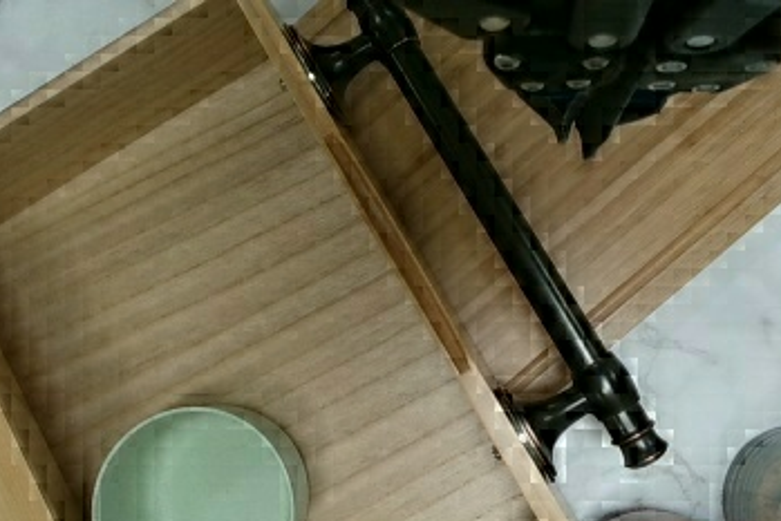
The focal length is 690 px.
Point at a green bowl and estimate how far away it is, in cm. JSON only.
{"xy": [195, 475], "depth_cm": 42.1}
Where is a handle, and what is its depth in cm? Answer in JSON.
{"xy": [495, 211], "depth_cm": 36.8}
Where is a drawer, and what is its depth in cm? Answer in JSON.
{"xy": [227, 302], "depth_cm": 43.4}
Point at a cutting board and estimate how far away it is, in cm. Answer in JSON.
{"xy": [672, 211], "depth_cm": 43.3}
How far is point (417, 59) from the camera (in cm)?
38.2
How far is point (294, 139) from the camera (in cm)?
44.0
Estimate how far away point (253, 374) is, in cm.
42.9
